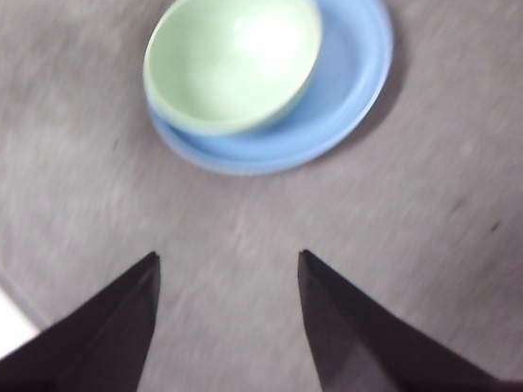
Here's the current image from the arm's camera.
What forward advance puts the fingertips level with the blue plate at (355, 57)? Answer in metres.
0.241 m from the fingertips.

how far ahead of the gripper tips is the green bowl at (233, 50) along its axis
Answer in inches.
11.2 in more.

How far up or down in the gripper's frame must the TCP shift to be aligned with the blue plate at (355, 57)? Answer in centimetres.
The gripper should go 2.7 cm up.

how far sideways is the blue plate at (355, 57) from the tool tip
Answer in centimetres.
Maybe 10.1 cm right.

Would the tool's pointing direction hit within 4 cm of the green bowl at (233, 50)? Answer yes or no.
yes

